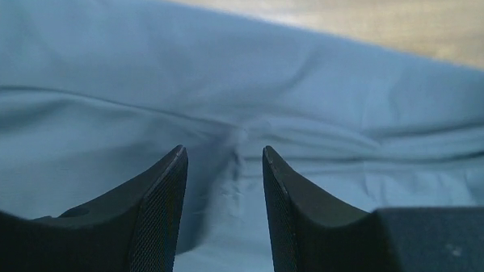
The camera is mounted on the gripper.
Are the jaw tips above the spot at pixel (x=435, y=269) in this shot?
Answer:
yes
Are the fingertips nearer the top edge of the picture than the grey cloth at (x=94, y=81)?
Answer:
no
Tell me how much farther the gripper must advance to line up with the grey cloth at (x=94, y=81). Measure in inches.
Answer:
1.8 inches
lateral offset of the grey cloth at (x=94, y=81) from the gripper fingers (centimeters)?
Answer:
left by 7.3 centimeters
